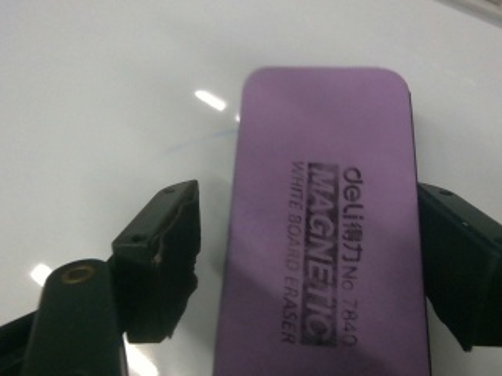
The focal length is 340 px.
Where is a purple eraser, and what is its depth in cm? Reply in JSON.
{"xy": [322, 309], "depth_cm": 8.9}
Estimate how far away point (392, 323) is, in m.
0.074
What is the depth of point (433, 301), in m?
0.082
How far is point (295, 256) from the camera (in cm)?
9.5
